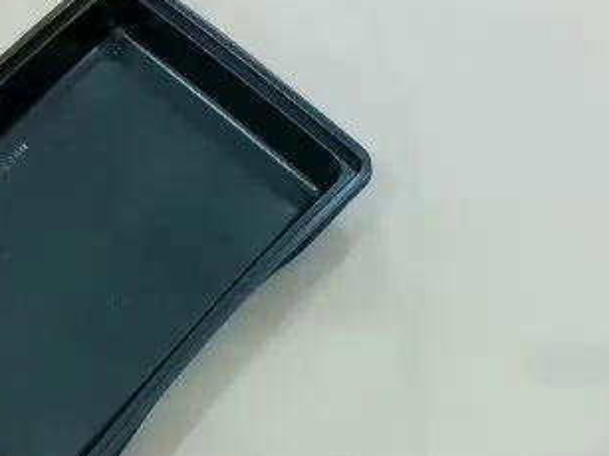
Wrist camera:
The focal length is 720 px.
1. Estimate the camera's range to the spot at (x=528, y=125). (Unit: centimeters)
30.7cm
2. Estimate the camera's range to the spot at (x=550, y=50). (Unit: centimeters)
32.2cm
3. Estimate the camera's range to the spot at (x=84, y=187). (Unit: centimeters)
27.3cm
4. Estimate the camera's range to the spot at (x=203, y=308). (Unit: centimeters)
26.3cm
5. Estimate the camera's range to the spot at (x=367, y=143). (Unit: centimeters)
29.4cm
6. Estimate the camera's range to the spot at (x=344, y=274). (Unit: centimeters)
27.5cm
